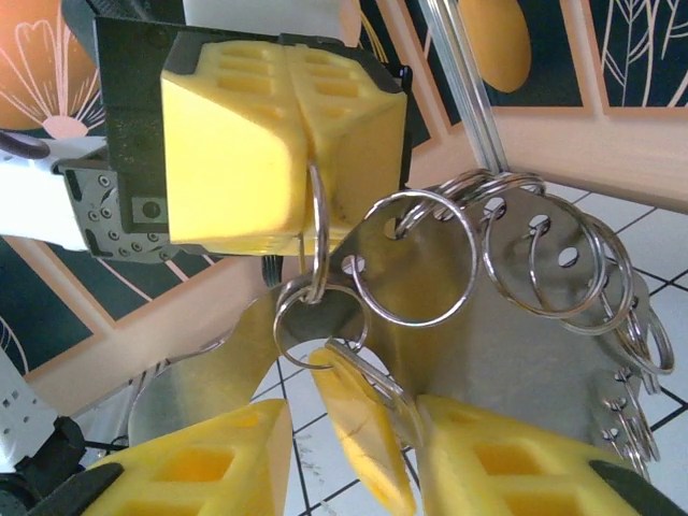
1. Pixel (476, 125) is further than pixel (572, 346) by how much? I need it in centimetres. Answer in JSON.
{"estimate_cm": 66.7}
2. How much further from the lens than pixel (176, 434) is pixel (110, 332)? I need it in centimetres. Answer in JSON.
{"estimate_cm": 67.6}
3. If I'm looking through this camera, how far away is the key at (364, 429)? I need it in centimetres. Answer in JSON.
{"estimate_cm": 9.0}
4. What depth would a depth sensor at the camera report for pixel (416, 109)? I need it in centimetres. Answer in JSON.
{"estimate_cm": 75.5}
5. I'd like the distance from the camera to pixel (427, 489). I need it in centimetres. Answer in JSON.
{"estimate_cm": 7.6}
6. Could you work out the distance between pixel (176, 434) and the key at (364, 429)? I need it in centimetres. Answer in JSON.
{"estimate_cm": 3.8}
